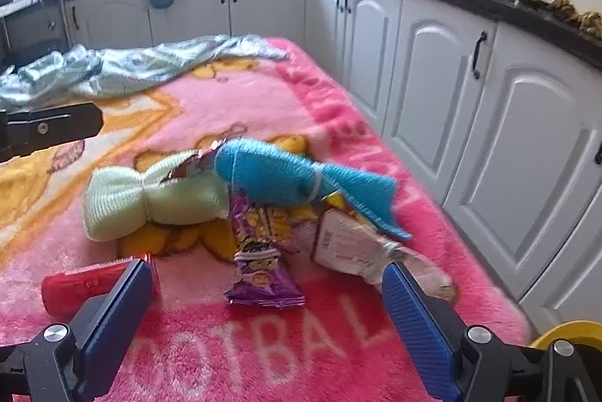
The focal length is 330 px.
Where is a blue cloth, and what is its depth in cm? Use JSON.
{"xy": [277, 177], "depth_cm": 25.5}
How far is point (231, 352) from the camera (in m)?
0.196
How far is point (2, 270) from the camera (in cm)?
23.1
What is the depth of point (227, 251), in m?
0.263
